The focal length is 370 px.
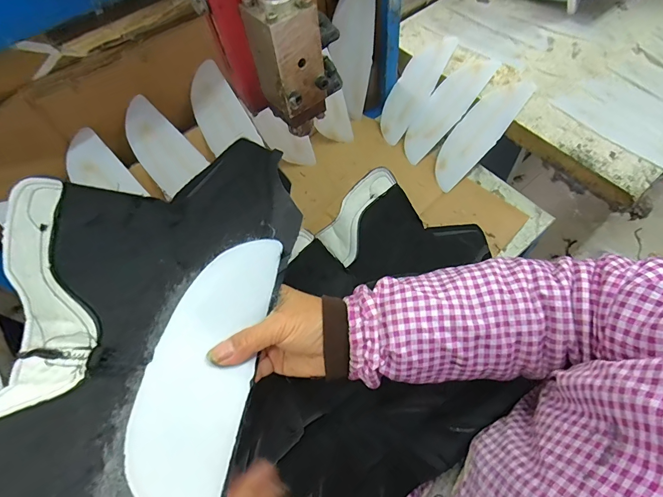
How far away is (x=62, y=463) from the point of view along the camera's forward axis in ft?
0.756

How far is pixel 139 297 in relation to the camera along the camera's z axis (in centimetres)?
30.3

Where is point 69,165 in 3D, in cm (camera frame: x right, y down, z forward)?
(-32.1, -10.3, 49.0)

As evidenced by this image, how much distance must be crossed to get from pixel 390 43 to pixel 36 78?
490 mm

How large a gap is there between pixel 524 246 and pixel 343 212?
11.75 inches

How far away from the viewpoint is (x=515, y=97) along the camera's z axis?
0.618m

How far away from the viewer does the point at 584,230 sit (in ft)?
4.233

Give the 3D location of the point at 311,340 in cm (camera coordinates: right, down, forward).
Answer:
(-1.5, 7.2, 29.6)

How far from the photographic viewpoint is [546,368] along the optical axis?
31.1 centimetres

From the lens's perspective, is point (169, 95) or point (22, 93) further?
point (169, 95)

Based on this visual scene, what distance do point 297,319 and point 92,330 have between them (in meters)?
0.149

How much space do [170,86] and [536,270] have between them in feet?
1.609

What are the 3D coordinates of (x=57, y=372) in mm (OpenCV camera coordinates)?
(-193, 88, 282)

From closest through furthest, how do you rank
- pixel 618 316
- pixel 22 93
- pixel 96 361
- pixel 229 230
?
pixel 618 316 < pixel 96 361 < pixel 229 230 < pixel 22 93

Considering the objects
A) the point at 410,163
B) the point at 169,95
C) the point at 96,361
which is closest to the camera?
the point at 96,361

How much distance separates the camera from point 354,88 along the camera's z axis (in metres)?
0.681

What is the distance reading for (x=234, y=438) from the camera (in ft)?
0.841

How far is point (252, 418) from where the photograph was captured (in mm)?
377

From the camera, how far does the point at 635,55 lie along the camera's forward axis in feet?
2.141

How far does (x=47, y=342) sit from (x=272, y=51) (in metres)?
0.265

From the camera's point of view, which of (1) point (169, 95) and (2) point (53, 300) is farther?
(1) point (169, 95)

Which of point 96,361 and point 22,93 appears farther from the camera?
point 22,93

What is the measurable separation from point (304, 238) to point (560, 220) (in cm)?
126.5
